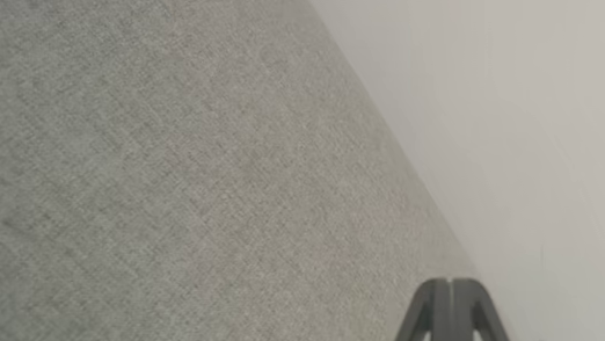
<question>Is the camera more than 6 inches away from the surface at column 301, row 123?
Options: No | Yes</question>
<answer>Yes</answer>
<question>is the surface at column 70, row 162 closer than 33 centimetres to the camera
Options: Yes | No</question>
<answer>Yes</answer>
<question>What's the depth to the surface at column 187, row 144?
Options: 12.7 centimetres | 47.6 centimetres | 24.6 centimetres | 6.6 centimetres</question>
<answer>24.6 centimetres</answer>
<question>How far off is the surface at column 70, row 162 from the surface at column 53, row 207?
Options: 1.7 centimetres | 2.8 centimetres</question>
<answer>1.7 centimetres</answer>
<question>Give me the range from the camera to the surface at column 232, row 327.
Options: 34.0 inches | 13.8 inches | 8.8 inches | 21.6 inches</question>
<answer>8.8 inches</answer>
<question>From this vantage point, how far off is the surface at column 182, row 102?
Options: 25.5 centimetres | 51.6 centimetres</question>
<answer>25.5 centimetres</answer>
